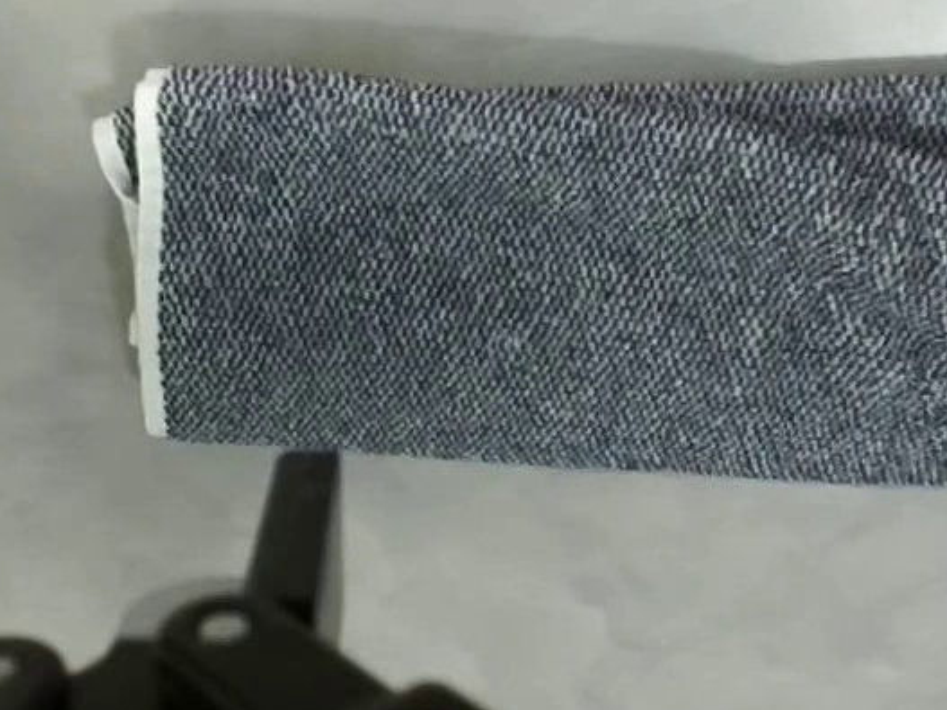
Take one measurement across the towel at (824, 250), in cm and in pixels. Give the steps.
Physical span ≈ 13.3 cm
Opposite edges: (810, 478), (835, 80)
Span in pixels = √((835 − 810)² + (478 − 80)²) = 399 px
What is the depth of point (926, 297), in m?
0.38
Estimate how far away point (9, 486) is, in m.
0.51
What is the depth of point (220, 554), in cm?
52.4
